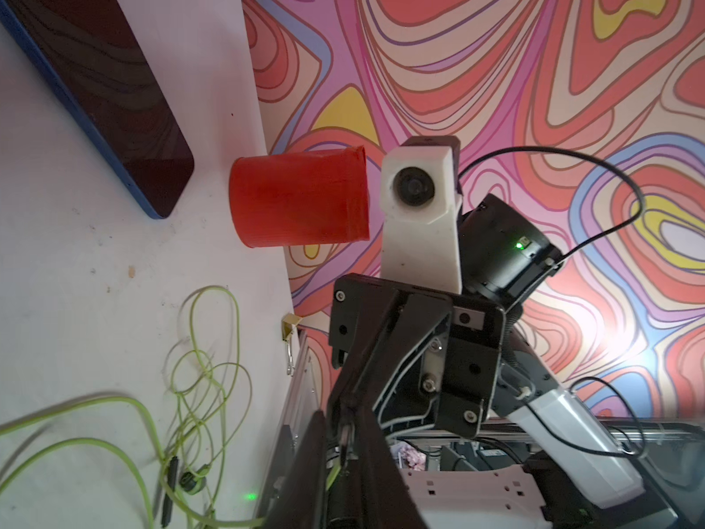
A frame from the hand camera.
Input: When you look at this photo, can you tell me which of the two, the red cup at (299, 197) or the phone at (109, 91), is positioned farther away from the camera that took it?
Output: the red cup
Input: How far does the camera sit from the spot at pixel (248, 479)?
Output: 34.1 cm
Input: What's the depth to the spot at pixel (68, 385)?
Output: 14.3 cm
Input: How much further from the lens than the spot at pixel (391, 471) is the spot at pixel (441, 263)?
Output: 11.6 cm
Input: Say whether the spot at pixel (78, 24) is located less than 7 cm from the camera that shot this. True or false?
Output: false
